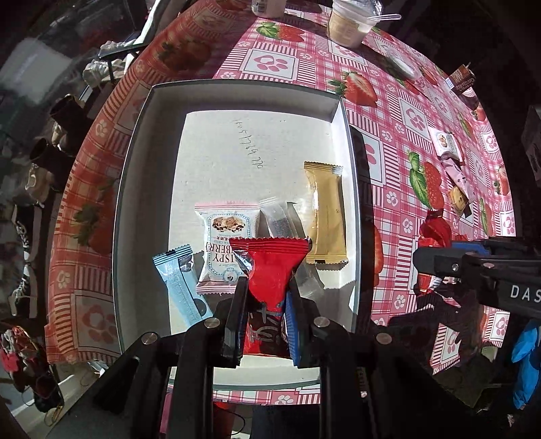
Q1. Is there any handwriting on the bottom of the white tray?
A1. Yes, there is.

Q2. Tell me the distance from the camera to the red packet at column 270, row 266. No need to be exact.
A2. 10 centimeters.

Q3. From this vantage point, how far off is the spot at pixel column 377, row 179? No need to be exact.
A3. 22 centimeters.

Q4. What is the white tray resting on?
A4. The white tray is on a table covered with a strawberry-patterned cloth.

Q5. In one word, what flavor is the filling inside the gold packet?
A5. Unknown; the photo can't tell.

Q6. Please report the distance between the lens and the spot at pixel column 234, row 372. No need to be exact.
A6. 16 centimeters.

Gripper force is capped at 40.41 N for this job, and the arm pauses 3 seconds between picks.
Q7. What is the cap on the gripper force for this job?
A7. The gripper force is capped at 40.41 N.

